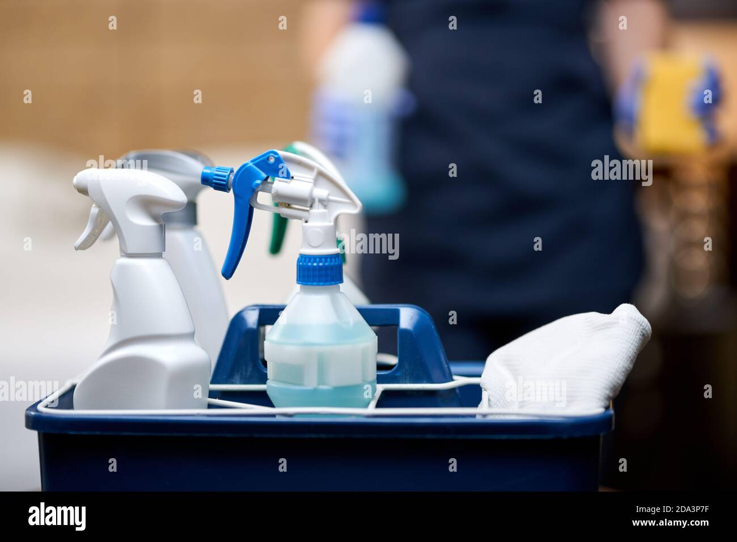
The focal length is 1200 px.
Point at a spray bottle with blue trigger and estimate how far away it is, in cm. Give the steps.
Pixel: (318, 309)
Edges: (272, 149), (336, 406)
Size in pixels = sqrt((336 - 272)^2 + (406 - 149)^2) = 265 px
True size ≈ 18.0 cm
Depth = focal length * true size / size in pixels = 1200 * 18.0 / 265 = 81.5 cm
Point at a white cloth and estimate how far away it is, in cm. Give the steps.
Pixel: (566, 363)
Edges: (479, 405), (650, 331)
Size in pixels = sqrt((650 - 479)^2 + (405 - 331)^2) = 186 px
True size ≈ 12.6 cm
Depth = focal length * true size / size in pixels = 1200 * 12.6 / 186 = 81.3 cm
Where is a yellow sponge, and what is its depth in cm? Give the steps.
Pixel: (670, 106)
Edges: (669, 153), (670, 53)
Size in pixels = sqrt((670 - 669)^2 + (153 - 53)^2) = 100 px
True size ≈ 11.3 cm
Depth = focal length * true size / size in pixels = 1200 * 11.3 / 100 = 135.6 cm
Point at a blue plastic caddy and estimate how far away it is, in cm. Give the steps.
Pixel: (322, 438)
Edges: (26, 424), (609, 429)
Size in pixels = sqrt((609 - 26)^2 + (429 - 424)^2) = 583 px
True size ≈ 37.9 cm
Depth = focal length * true size / size in pixels = 1200 * 37.9 / 583 = 78.0 cm
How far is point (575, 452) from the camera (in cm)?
77.1
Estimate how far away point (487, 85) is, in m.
1.325
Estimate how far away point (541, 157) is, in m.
1.330
